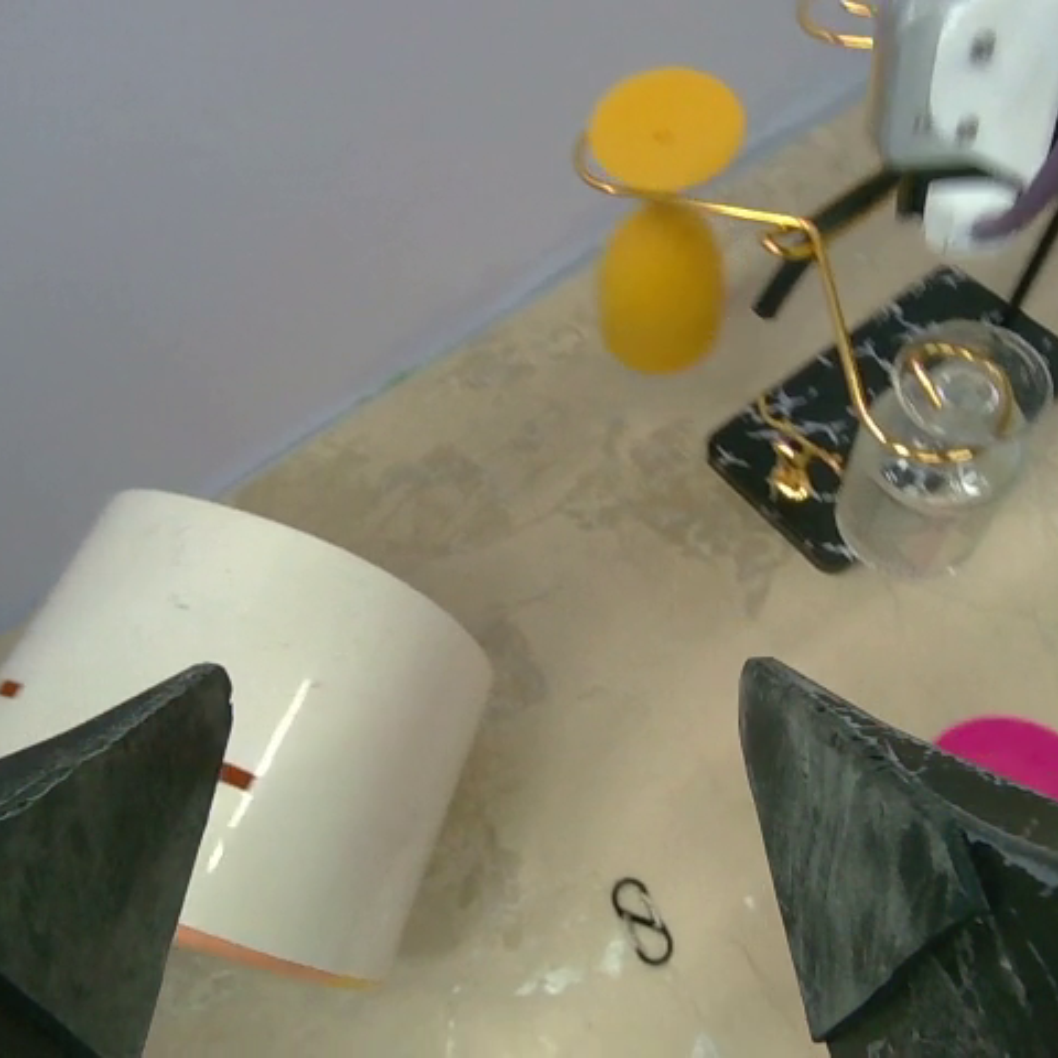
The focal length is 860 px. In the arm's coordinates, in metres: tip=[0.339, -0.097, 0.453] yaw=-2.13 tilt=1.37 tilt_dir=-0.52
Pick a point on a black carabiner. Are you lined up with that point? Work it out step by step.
Black carabiner: pixel (642, 915)
Where the gripper would land if lowered vertically: (623, 941)
Offset right in the picture ≈ 0.013 m
Offset up in the picture ≈ 0.014 m
Picture right, in the arm's axes = (cos(yaw), sin(yaw)) = (cos(-2.13), sin(-2.13)) = (-0.531, -0.848)
Picture up, in the arm's axes = (-sin(yaw), cos(yaw)) = (0.848, -0.531)
Move = offset right × picture right + offset up × picture up = 0.013 × (-0.531, -0.848) + 0.014 × (0.848, -0.531) = (0.005, -0.018) m
New position = tip + move = (0.339, -0.097) + (0.005, -0.018) = (0.344, -0.115) m
Length of the move = √(0.005² + (-0.018)²) = 0.019 m
Lined up (within 0.02 m)? 0.019 < 0.02, so yes
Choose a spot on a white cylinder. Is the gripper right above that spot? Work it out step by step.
White cylinder: pixel (358, 682)
Where the gripper would land if lowered vertically: (623, 941)
Offset right in the picture ≈ -0.099 m
Offset up in the picture ≈ 0.084 m
Picture right, in the arm's axes = (cos(yaw), sin(yaw)) = (cos(-2.13), sin(-2.13)) = (-0.531, -0.848)
Picture up, in the arm's axes = (-sin(yaw), cos(yaw)) = (0.848, -0.531)
Move = offset right × picture right + offset up × picture up = -0.099 × (-0.531, -0.848) + 0.084 × (0.848, -0.531) = (0.124, 0.039) m
New position = tip + move = (0.339, -0.097) + (0.124, 0.039) = (0.463, -0.058) m
Length of the move = √(0.124² + 0.039²) = 0.130 m
Lined up (within 0.02 m)? 0.130 ≥ 0.02, so no
